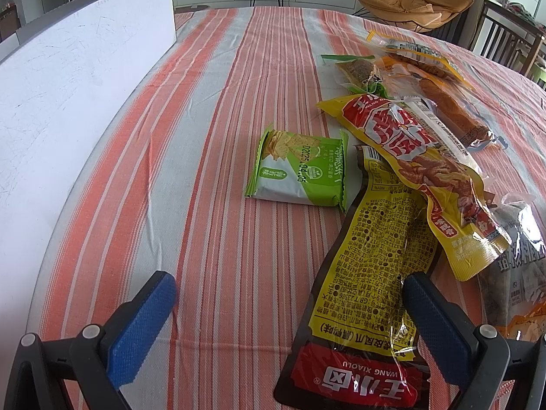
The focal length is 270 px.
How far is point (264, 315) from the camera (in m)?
0.107
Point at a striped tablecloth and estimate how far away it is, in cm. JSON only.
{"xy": [241, 72], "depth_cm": 23.1}
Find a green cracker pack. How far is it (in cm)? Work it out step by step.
Location: (299, 170)
Endpoints: (256, 160), (344, 171)
Size in pixels = sqrt((344 - 256)^2 + (171 - 160)^2) = 89 px
Physical size ≈ 5.1 cm
Distance from the camera = focal length * physical size / size in pixels = 270 * 5.1 / 89 = 15.5 cm
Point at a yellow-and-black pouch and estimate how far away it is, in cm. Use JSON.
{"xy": [371, 280], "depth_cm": 10.8}
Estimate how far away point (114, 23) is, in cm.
15.1
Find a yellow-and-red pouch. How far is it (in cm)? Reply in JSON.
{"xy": [414, 154], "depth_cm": 14.3}
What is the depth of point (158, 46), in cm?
24.4
